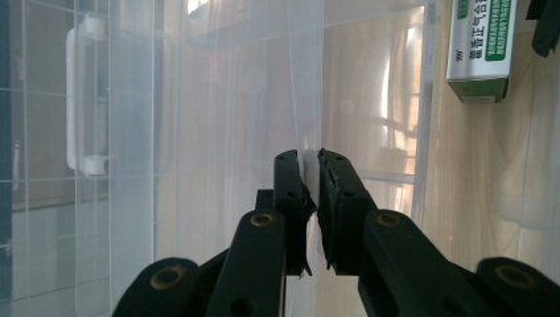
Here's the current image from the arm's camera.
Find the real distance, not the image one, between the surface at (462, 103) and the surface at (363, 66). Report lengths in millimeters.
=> 93 mm
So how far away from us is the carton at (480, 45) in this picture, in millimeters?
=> 144 mm
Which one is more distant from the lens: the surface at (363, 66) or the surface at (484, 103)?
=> the surface at (363, 66)
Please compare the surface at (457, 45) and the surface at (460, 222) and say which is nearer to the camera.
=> the surface at (457, 45)
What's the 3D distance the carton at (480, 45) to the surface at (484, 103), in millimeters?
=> 97 mm
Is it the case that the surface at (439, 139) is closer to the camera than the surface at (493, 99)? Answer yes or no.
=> no
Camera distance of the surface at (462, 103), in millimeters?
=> 229 mm
